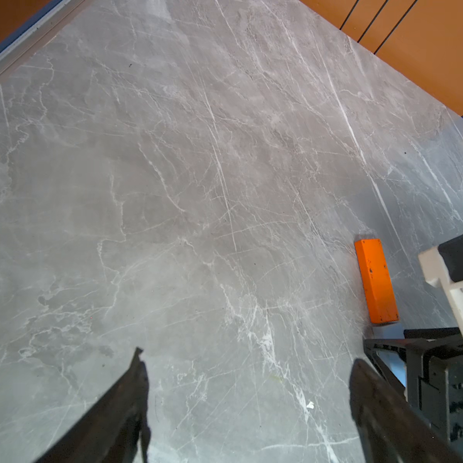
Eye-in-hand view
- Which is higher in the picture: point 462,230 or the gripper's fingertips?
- Point 462,230
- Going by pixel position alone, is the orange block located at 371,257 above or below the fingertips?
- Above
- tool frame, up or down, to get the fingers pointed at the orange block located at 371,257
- Down
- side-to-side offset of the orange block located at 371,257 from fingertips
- 14 centimeters to the right
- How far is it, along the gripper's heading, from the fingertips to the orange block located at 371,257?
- About 20 centimeters
